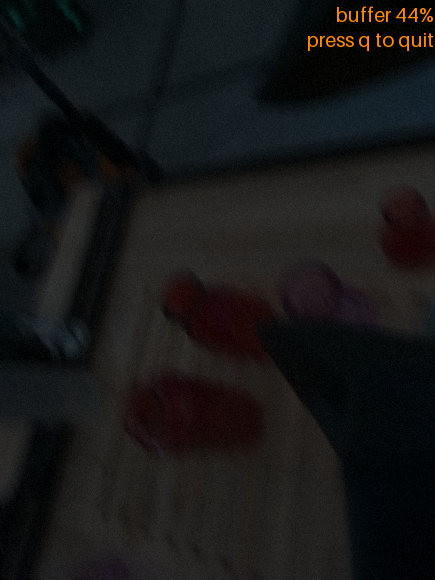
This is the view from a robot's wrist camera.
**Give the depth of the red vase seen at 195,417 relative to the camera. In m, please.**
approximately 0.264 m

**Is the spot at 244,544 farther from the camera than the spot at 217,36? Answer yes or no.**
no

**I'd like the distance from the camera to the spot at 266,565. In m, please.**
approximately 0.310 m

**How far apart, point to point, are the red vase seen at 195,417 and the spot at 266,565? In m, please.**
approximately 0.139 m

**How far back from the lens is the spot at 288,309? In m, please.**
approximately 0.244 m

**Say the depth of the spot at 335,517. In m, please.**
approximately 0.299 m

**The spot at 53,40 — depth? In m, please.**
approximately 2.843 m

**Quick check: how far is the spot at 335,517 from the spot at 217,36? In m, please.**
approximately 2.395 m

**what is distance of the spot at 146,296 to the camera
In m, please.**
approximately 0.451 m

